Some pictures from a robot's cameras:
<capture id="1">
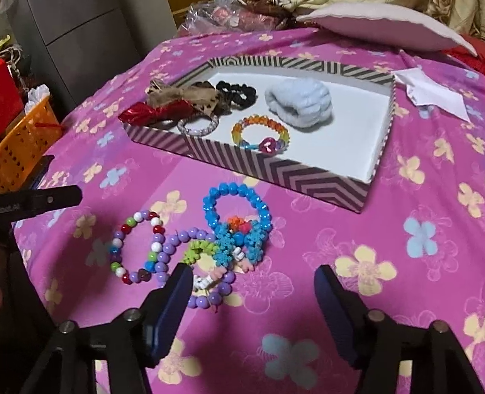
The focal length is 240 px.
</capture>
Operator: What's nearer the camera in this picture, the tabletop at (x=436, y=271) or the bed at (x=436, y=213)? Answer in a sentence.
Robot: When the tabletop at (x=436, y=271) and the bed at (x=436, y=213) are compared by distance to the camera, the closer is the tabletop.
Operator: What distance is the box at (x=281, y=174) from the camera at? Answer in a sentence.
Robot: The box at (x=281, y=174) appears at a camera distance of 7.6 inches.
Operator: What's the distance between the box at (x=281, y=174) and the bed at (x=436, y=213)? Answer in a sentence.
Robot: A straight line from the box at (x=281, y=174) to the bed at (x=436, y=213) would be 5.7 inches long.
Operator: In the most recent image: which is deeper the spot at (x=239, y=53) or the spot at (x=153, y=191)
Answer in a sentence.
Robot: Of the spot at (x=239, y=53) and the spot at (x=153, y=191), the more remote from the camera is the spot at (x=239, y=53).
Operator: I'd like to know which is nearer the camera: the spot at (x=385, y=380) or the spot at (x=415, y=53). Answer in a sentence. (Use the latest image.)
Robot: Of the spot at (x=385, y=380) and the spot at (x=415, y=53), the one in front from the camera's view is the spot at (x=385, y=380).
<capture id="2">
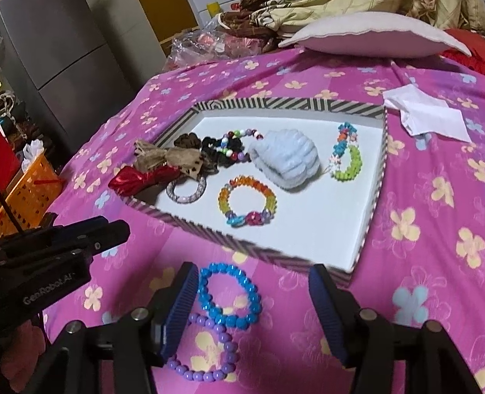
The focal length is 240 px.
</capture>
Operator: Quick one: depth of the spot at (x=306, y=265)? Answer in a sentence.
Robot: The distance from the camera to the spot at (x=306, y=265) is 6.3 inches.
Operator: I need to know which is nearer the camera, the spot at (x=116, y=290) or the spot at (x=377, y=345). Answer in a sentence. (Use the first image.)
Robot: Out of the spot at (x=116, y=290) and the spot at (x=377, y=345), closest to the camera is the spot at (x=377, y=345).
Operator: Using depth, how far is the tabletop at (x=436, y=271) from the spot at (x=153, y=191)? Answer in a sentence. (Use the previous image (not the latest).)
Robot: Between the tabletop at (x=436, y=271) and the spot at (x=153, y=191), the distance is 10.8 inches.
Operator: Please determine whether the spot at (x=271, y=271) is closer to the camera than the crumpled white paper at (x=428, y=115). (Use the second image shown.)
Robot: Yes
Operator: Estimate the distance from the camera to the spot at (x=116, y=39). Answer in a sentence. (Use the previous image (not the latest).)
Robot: The spot at (x=116, y=39) appears at a camera distance of 41.3 inches.
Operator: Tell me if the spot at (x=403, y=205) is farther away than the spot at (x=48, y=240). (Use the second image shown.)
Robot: Yes
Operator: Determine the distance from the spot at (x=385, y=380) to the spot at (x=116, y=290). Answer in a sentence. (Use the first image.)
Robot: The straight-line distance between the spot at (x=385, y=380) and the spot at (x=116, y=290) is 8.1 inches.
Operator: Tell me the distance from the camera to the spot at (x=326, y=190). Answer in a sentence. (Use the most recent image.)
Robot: In camera coordinates, the spot at (x=326, y=190) has a depth of 9.2 inches.
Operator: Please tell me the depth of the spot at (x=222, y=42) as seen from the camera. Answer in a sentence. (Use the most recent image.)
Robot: The z-distance from the camera to the spot at (x=222, y=42) is 32.2 inches.
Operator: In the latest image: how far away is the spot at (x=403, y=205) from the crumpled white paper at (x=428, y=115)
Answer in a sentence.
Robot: The estimated distance from the spot at (x=403, y=205) to the crumpled white paper at (x=428, y=115) is 6.6 inches.
